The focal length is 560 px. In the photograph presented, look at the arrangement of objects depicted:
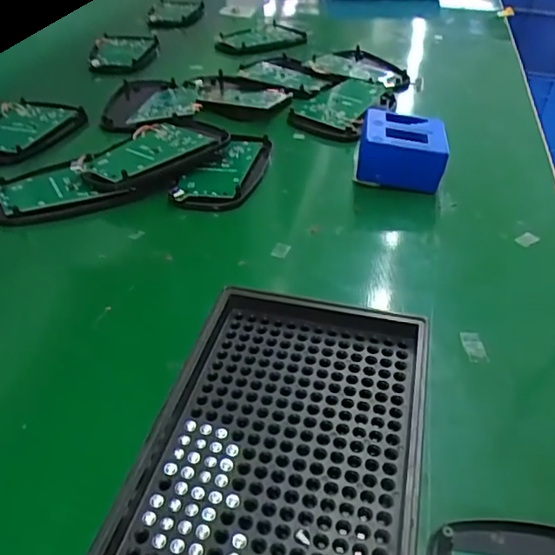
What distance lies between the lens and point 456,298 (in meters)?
0.282

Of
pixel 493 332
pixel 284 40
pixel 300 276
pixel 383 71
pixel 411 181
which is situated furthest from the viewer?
pixel 284 40

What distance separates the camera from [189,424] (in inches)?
7.99

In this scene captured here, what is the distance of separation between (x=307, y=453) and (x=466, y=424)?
2.76 inches

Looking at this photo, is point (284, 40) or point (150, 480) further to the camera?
point (284, 40)

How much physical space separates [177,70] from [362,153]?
0.890 ft

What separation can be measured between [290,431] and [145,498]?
0.177 ft

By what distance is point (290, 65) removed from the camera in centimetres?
52.3

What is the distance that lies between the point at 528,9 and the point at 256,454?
1589 millimetres

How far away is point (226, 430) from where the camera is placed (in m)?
0.202

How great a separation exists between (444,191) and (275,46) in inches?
12.07

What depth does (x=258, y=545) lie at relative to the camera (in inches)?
6.68

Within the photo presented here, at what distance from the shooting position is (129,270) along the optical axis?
0.967 feet

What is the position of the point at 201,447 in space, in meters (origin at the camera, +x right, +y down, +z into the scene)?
(-0.027, 0.060, 0.196)

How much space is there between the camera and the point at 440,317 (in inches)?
10.61

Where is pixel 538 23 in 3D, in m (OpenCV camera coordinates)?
(0.666, -0.651, 1.432)

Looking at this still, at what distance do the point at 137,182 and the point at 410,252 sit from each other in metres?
0.168

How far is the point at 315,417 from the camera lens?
0.674 ft

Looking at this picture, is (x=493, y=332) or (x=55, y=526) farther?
(x=493, y=332)

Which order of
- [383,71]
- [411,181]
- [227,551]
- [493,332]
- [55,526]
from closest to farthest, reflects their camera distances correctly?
1. [227,551]
2. [55,526]
3. [493,332]
4. [411,181]
5. [383,71]

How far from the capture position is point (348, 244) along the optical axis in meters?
0.317

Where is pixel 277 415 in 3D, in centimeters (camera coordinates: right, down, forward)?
(0.0, 5.1, 20.7)

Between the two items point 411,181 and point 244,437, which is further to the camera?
point 411,181
